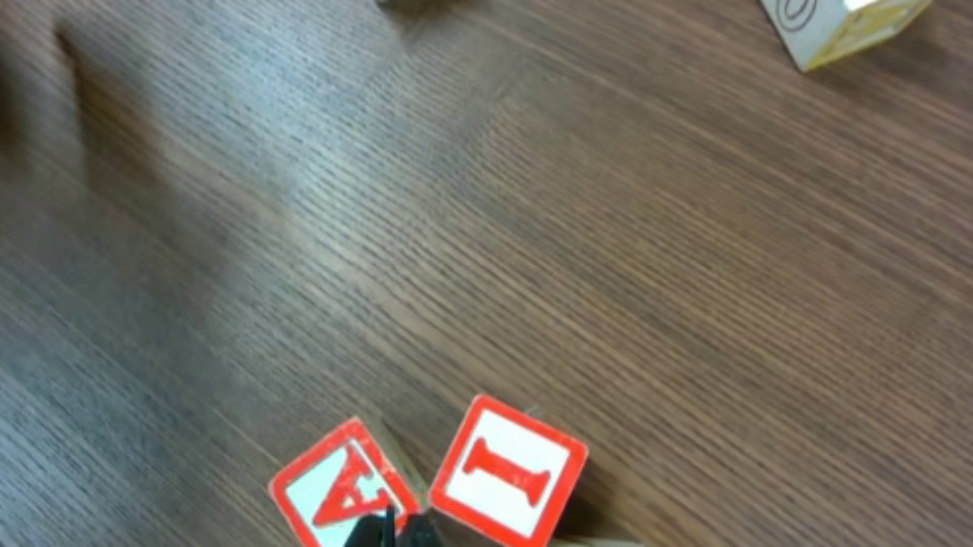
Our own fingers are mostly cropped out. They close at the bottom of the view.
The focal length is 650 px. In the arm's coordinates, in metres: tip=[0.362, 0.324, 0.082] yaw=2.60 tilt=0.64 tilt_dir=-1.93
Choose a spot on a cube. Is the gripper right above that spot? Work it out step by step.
Cube: at (337, 490)
Where the gripper would land: (434, 500)
Gap right in the picture: about -0.023 m
Gap up in the picture: about 0.003 m
Picture right, in the arm's axes = (cos(yaw), sin(yaw)) = (cos(2.60), sin(2.60)) = (-0.857, 0.516)
Picture up, in the arm's axes = (-sin(yaw), cos(yaw)) = (-0.516, -0.857)
Move = gap right * picture right + gap up * picture up = -0.023 * (-0.857, 0.516) + 0.003 * (-0.516, -0.857) = (0.018, -0.014) m
New position = tip + move = (0.362, 0.324) + (0.018, -0.014) = (0.380, 0.310) m
Length of the move = sqrt(0.018^2 + (-0.014)^2) = 0.023 m
Lined up (within 0.02 m)? 0.023 >= 0.02, so no
